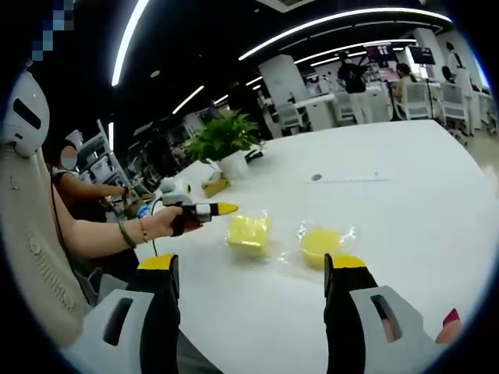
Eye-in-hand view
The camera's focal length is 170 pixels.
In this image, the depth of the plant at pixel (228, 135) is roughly 74.3 centimetres.
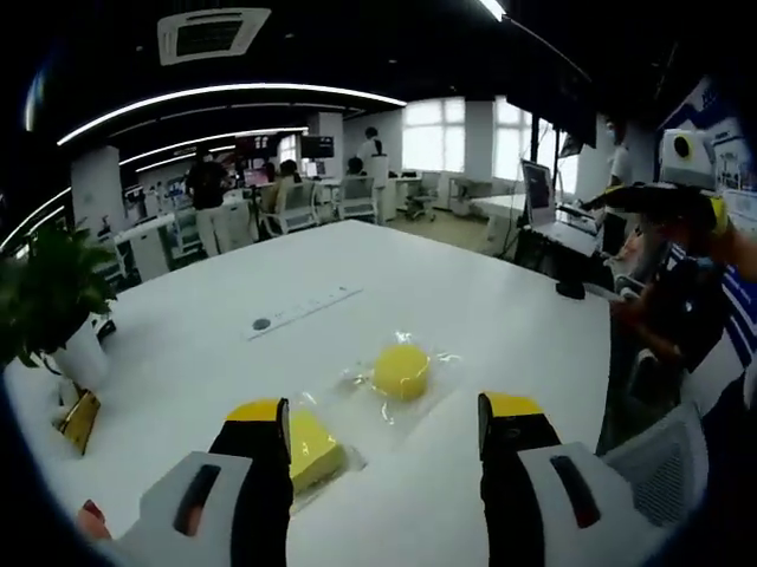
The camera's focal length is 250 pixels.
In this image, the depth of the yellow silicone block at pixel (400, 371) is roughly 31.2 centimetres.
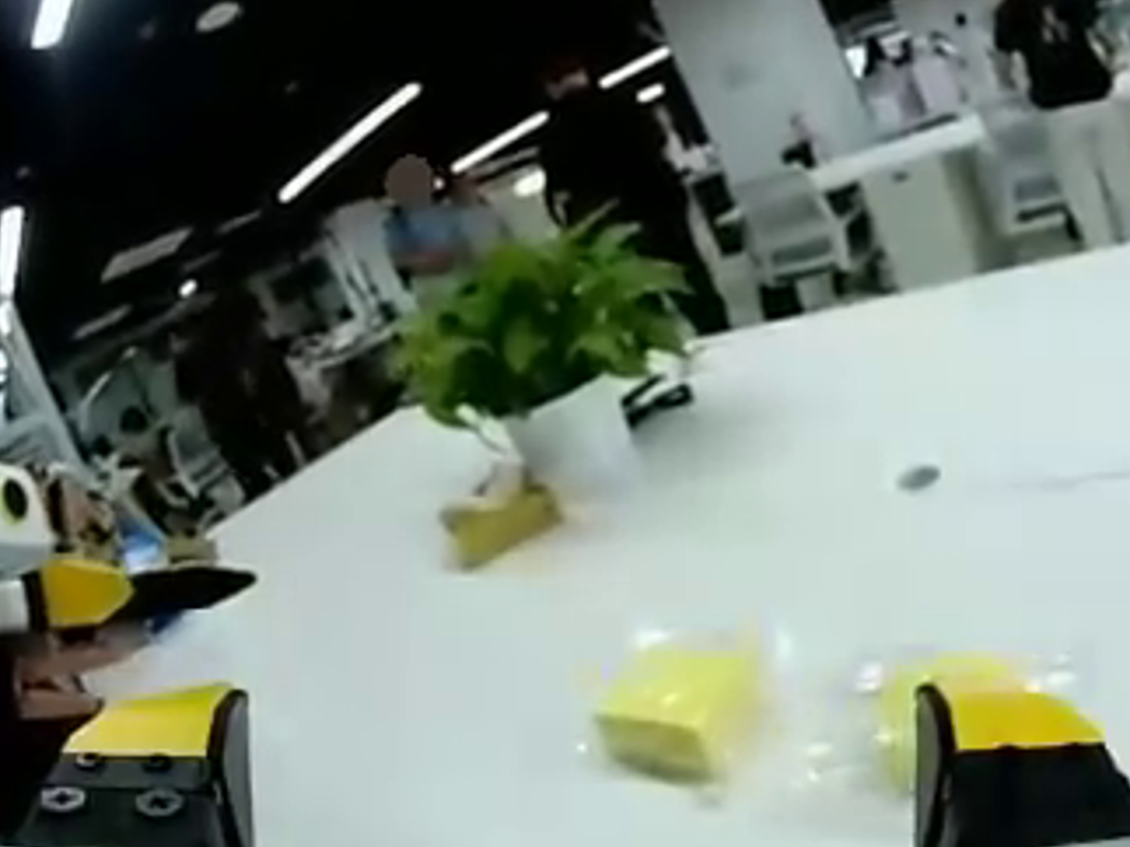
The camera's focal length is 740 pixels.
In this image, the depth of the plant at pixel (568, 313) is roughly 85.7 centimetres.
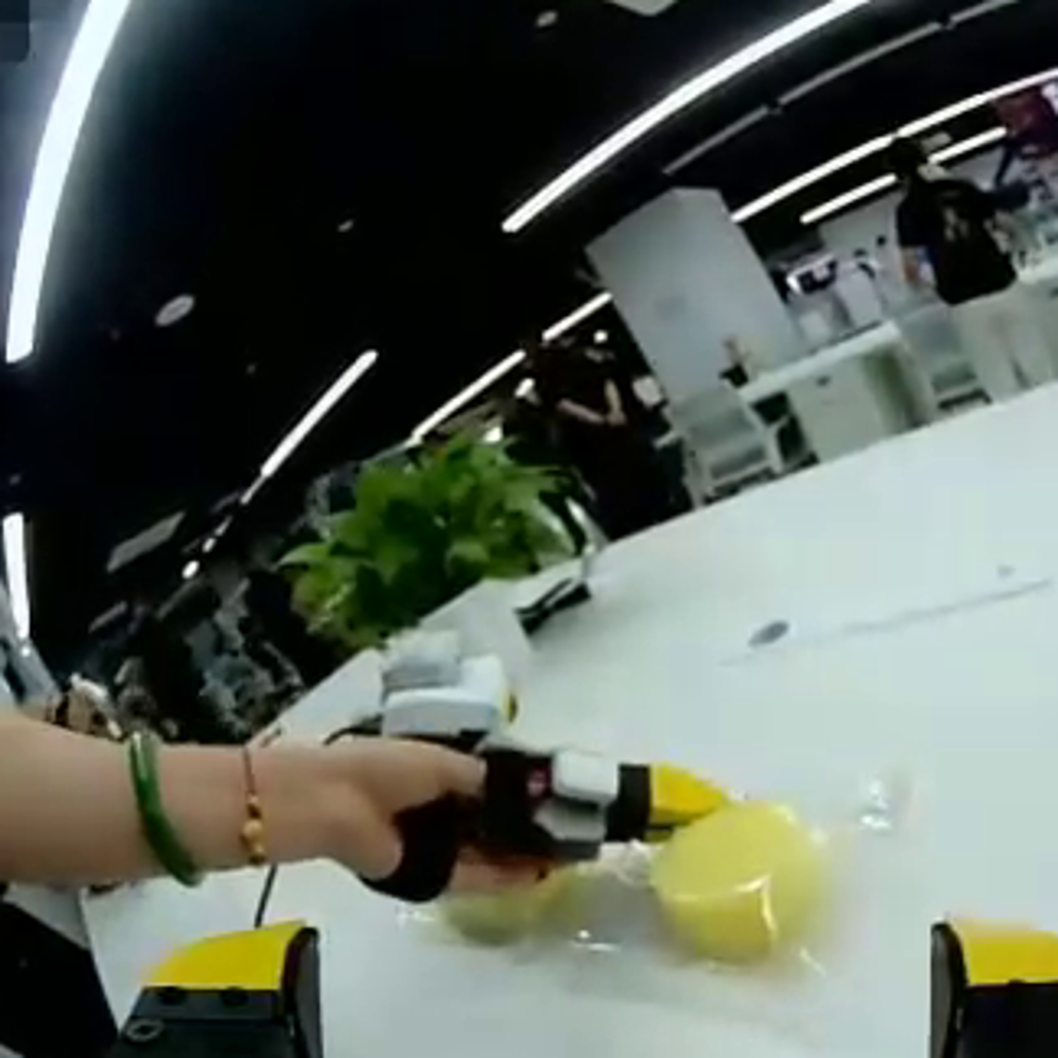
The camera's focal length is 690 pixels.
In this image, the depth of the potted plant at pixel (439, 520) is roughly 81.8 centimetres.
